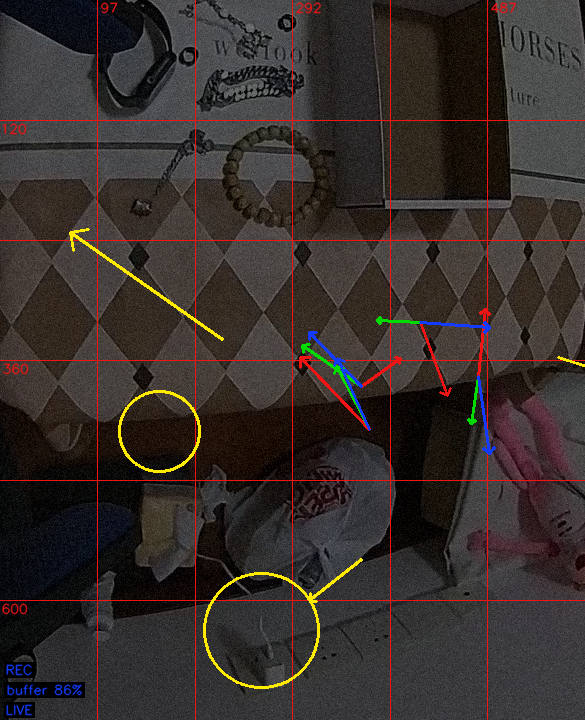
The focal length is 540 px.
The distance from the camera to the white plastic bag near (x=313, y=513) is 773 millimeters.
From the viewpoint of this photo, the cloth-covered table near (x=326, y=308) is 414 millimeters away.
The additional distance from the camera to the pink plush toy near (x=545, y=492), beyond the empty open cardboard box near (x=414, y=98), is 492 millimeters.
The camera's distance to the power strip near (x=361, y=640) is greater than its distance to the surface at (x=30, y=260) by 436 millimeters.
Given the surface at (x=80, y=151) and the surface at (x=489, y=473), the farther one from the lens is the surface at (x=489, y=473).
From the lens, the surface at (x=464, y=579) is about 864 millimeters away.
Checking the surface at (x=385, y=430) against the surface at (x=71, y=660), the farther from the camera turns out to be the surface at (x=385, y=430).
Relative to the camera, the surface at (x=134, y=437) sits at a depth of 829 millimeters.
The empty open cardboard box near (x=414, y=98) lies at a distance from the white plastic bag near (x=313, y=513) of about 582 millimeters.
